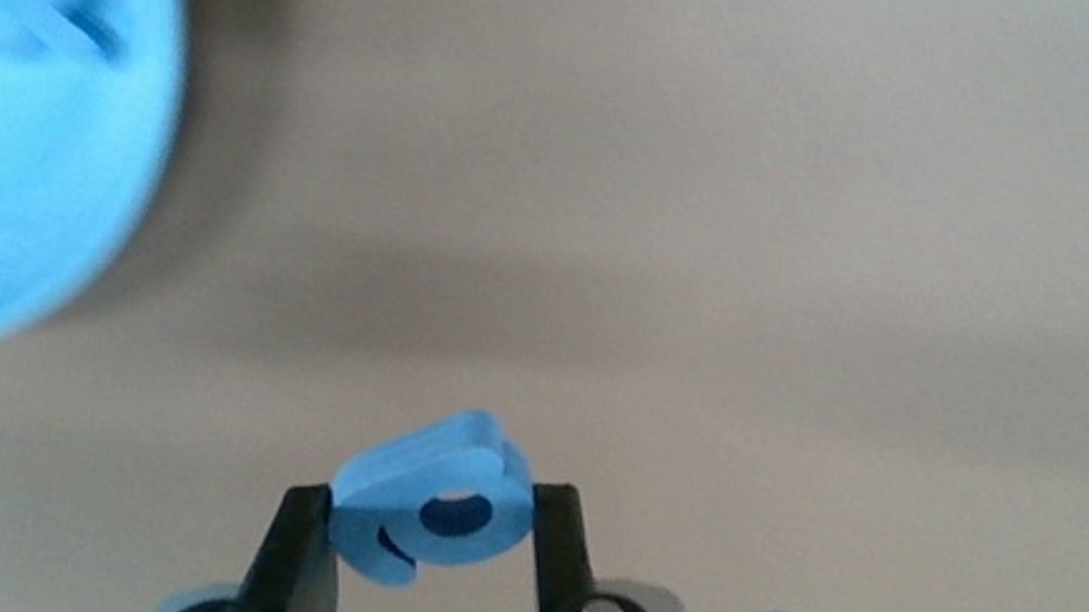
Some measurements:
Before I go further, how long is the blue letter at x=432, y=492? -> about 3.2 centimetres
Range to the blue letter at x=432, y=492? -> about 14.3 centimetres
